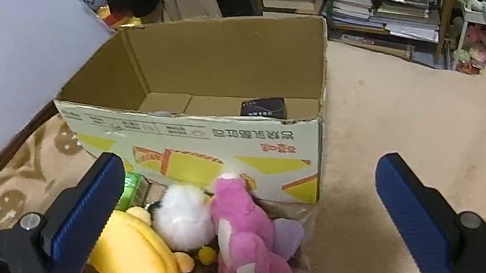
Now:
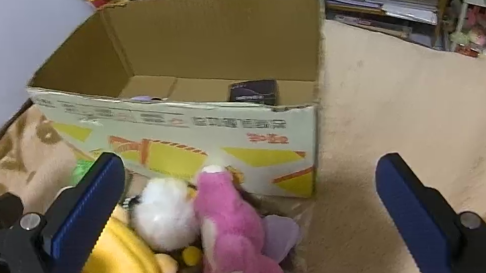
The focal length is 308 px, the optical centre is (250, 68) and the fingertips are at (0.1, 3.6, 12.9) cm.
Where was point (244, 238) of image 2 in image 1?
[256, 236]
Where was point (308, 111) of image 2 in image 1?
[313, 124]
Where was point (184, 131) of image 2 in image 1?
[203, 142]
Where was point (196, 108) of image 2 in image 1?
[215, 122]
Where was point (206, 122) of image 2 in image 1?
[224, 133]
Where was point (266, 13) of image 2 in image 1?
[274, 37]
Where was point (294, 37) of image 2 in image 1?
[300, 59]
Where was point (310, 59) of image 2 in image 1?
[314, 79]
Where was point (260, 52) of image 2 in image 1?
[269, 72]
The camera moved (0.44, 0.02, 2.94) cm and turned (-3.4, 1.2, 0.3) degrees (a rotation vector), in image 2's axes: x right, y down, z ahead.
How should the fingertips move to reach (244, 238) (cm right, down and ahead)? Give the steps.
In image 1: (256, 236)
Lens distortion: noticeable, but triangulation still works here
Corrected for the turn = (256, 236) rotated by (3.4, -1.2, -0.3) degrees = (250, 213)
Disparity in y = 213 - 238 = -25 px
Pixels from centre = 213 - 68 = 145 px
Depth = (focal length * move down - pixels from centre * move ahead) / disparity = (308 * 0.02 - 145 * 2.94) / (-25) = (6.16 - 426.3) / (-25) = -420.14 / (-25) = 16.8 cm
Right of the camera: about -0.4 cm
Down from the camera: about 10.5 cm
Offset = (right, down, depth) - fingertips = (-0.4, 10.5, 16.8) - (0.1, 3.6, 12.9) = (-0.5, 6.9, 3.9) cm
If I closed now, would that point be between the fingertips? no
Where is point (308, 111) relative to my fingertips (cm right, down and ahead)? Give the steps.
In image 1: (313, 124)
Lens distortion: small
Corrected for the turn = (313, 124) rotated by (3.4, -1.2, -0.3) degrees = (306, 105)
Disparity in y = 105 - 111 = -6 px, too small to triangulate
Depth by eye: about 16.3 cm
Right of the camera = (x - centre x) * depth / focal length = (308 - 250) * 16.3 / 308 = 3.1 cm
Down from the camera = (y - centre y) * depth / focal length = (111 - 68) * 16.3 / 308 = 2.3 cm
Offset = (right, down, depth) - fingertips = (3.1, 2.3, 16.3) - (0.1, 3.6, 12.9) = (3.0, -1.3, 3.4) cm
If I closed now, would that point be between the fingertips? no
